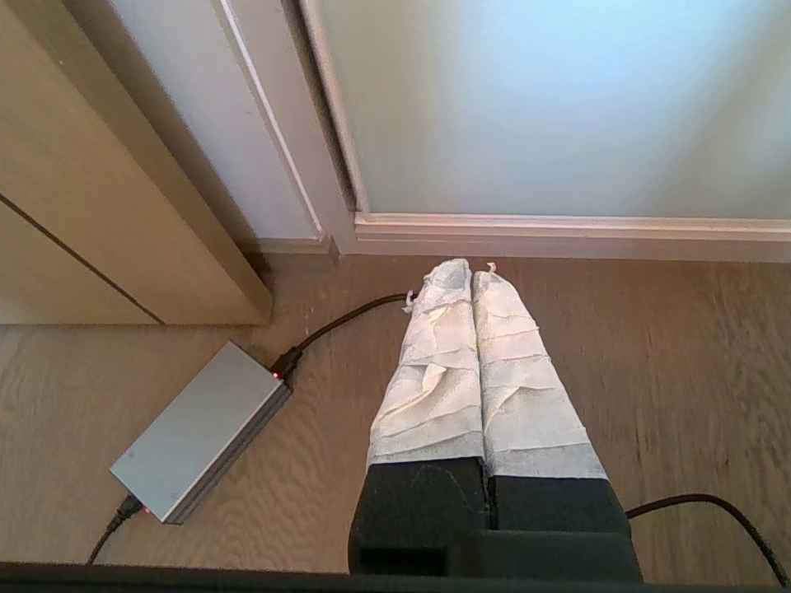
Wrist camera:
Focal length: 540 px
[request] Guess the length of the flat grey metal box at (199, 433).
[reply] 21.5cm.
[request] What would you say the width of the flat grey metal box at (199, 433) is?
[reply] 11.1cm.
